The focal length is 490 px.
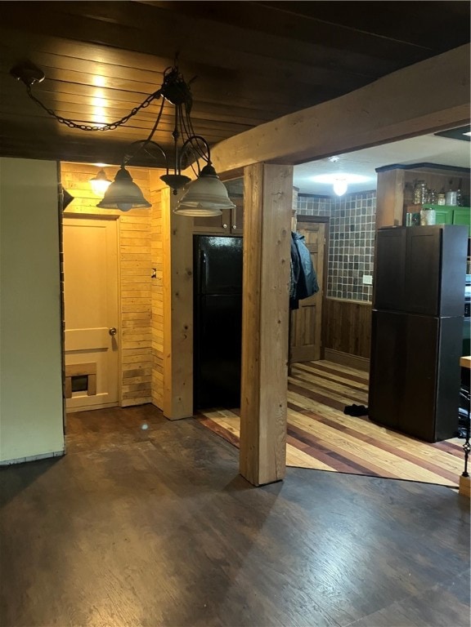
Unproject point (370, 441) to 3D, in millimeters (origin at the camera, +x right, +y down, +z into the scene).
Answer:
(1130, 1068, 4098)

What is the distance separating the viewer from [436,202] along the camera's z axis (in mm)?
5027

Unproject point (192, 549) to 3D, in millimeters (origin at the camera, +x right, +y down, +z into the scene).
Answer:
(-224, 1231, 2562)

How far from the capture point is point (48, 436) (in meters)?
3.73

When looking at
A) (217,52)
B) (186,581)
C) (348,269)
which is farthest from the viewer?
(348,269)

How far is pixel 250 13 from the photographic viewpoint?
163cm

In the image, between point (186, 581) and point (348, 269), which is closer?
point (186, 581)

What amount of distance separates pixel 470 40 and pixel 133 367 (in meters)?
3.98

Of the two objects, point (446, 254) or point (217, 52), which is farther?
point (446, 254)

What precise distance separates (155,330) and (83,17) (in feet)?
11.3

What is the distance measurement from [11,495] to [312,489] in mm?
1945

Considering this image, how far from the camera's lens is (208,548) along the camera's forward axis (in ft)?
8.43

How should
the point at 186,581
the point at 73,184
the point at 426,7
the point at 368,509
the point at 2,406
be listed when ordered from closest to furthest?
the point at 426,7 < the point at 186,581 < the point at 368,509 < the point at 2,406 < the point at 73,184

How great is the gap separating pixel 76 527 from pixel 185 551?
671 mm

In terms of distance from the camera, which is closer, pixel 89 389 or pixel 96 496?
pixel 96 496

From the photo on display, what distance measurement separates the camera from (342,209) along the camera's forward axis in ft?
22.9

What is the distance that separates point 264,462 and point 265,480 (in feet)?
0.42

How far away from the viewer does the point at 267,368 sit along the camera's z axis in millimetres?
3221

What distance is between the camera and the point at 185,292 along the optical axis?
4551 mm

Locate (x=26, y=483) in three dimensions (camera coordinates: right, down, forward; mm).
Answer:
(-1403, 1145, 3297)

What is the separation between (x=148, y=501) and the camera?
306 centimetres

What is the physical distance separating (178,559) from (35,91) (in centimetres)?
243

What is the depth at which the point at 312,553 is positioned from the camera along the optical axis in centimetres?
251
